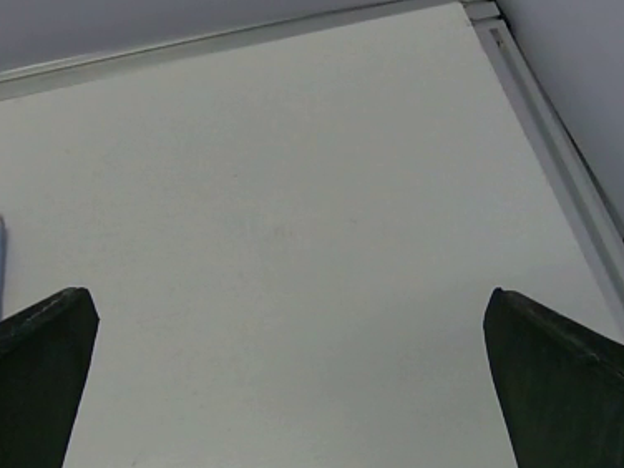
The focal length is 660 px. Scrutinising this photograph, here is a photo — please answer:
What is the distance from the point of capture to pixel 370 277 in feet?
1.817

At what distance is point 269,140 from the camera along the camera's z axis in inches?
25.00

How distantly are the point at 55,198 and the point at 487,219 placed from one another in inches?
15.77

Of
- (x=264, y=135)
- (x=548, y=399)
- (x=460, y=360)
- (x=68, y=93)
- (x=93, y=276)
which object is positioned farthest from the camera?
(x=68, y=93)

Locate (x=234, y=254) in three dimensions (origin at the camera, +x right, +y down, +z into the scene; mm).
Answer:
(-68, 18, 573)

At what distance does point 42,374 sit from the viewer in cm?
12.0

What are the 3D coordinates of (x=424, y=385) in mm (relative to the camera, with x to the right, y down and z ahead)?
(85, 115, 506)

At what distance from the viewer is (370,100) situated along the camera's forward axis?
2.141 ft

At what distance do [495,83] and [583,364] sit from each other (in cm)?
59.6

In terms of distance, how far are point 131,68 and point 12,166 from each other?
0.165 m

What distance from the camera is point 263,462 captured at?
1.594 ft

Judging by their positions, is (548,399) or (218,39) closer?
(548,399)

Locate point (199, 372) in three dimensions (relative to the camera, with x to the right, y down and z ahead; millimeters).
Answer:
(-90, 110, 523)

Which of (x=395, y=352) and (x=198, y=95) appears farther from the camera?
(x=198, y=95)

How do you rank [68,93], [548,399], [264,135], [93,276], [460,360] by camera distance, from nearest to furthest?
[548,399], [460,360], [93,276], [264,135], [68,93]

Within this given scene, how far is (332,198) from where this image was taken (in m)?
0.596

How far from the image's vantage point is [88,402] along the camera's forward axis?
0.517 metres

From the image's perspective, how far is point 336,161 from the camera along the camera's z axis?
0.617 metres

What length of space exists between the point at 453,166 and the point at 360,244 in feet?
0.388

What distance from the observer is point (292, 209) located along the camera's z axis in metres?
0.593

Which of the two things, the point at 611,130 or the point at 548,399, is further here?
the point at 611,130

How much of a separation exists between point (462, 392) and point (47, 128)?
1.568ft

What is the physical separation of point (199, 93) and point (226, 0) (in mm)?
109
